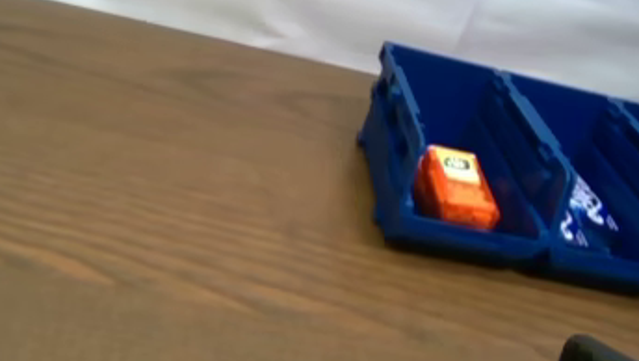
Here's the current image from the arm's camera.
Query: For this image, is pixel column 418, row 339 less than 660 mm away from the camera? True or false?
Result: True.
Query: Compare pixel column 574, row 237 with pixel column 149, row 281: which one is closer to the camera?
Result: Pixel column 149, row 281.
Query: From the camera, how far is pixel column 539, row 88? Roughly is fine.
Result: About 512 mm.
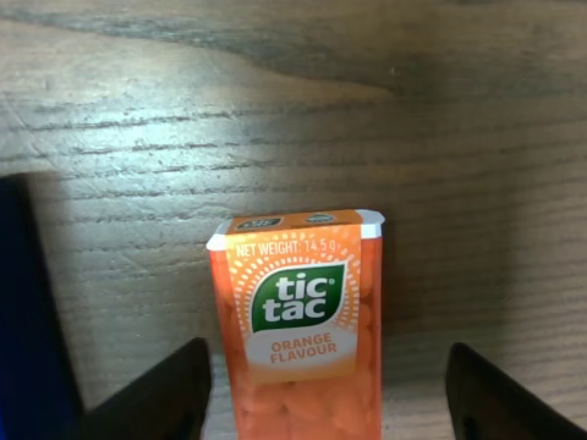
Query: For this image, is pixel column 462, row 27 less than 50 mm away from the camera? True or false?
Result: False.
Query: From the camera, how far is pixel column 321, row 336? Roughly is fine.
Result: About 86 mm.
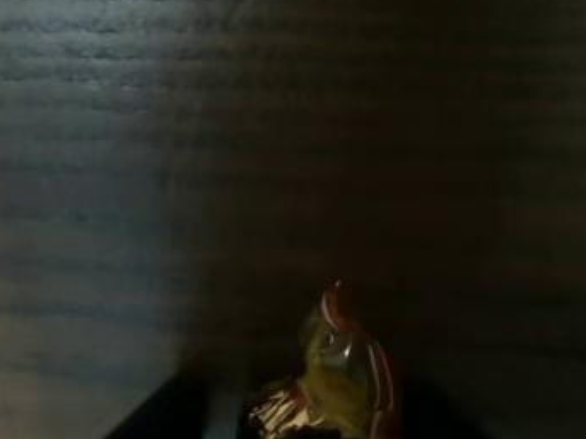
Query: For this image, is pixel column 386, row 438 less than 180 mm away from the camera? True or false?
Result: True.
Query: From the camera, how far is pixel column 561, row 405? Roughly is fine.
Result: About 95 mm.
